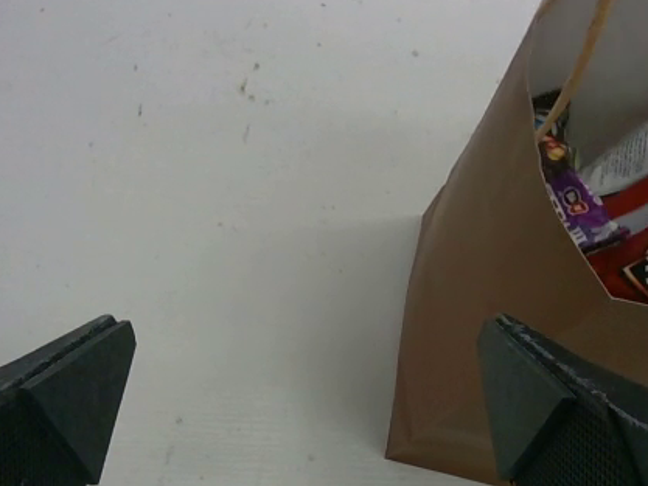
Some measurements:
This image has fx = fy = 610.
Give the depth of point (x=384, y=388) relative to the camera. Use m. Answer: About 0.443 meters.
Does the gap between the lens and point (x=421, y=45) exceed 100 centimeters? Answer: no
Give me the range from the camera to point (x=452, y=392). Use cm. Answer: The camera is 30.7 centimeters from point (x=452, y=392).
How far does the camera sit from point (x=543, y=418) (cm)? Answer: Approximately 11.1 centimeters.
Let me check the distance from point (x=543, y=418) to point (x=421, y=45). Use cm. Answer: I get 56.4 centimeters.
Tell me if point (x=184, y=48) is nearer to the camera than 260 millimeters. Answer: no
